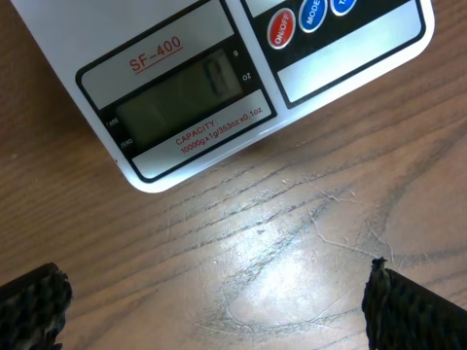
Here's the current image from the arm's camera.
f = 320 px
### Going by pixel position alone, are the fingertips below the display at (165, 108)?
Yes

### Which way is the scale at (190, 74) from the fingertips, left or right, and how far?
Left: 11 mm

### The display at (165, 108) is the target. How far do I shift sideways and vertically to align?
Left: 22 mm, up: 38 mm

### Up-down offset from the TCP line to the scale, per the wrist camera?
Up: 52 mm

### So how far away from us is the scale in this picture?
132 mm

